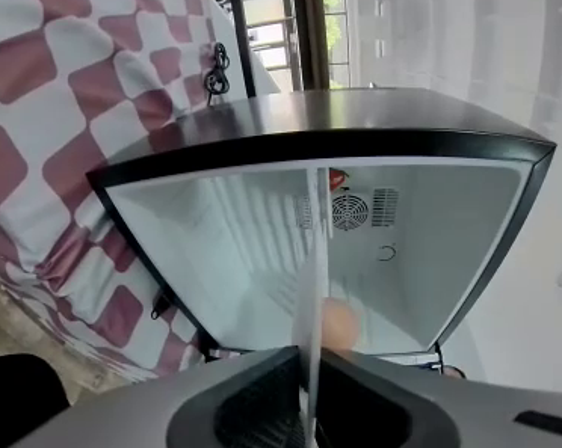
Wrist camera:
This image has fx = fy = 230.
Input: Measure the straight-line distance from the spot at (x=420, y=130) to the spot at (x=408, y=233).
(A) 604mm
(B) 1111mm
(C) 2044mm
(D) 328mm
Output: (D)
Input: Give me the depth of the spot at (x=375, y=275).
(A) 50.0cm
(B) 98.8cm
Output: (A)
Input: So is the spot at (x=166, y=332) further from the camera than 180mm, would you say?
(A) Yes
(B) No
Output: (A)
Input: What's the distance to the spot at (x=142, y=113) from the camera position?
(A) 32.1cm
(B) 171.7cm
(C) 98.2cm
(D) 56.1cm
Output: (A)
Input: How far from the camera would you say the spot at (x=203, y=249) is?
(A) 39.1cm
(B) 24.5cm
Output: (A)
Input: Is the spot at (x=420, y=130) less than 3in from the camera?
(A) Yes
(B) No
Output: (B)
